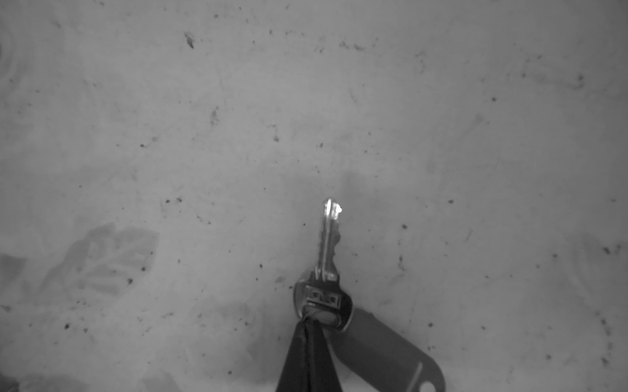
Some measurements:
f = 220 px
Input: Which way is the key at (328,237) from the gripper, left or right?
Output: Right
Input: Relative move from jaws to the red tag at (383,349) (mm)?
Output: 33 mm right, then 4 mm down, then 4 mm back
